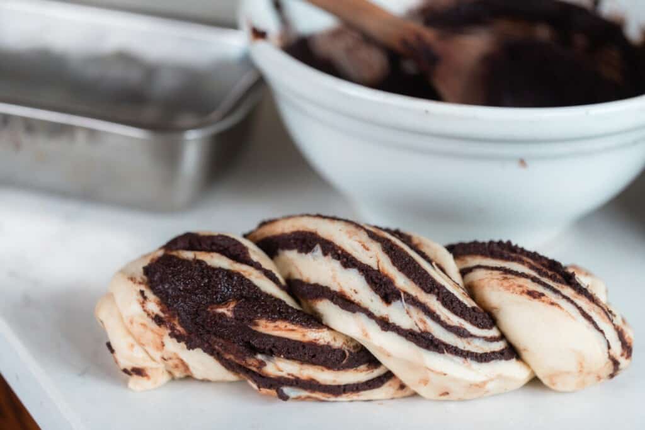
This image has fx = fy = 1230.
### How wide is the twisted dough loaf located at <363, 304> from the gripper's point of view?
7.5 cm

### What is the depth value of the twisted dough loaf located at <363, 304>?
53.5 cm

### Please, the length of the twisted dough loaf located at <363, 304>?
23.5 cm

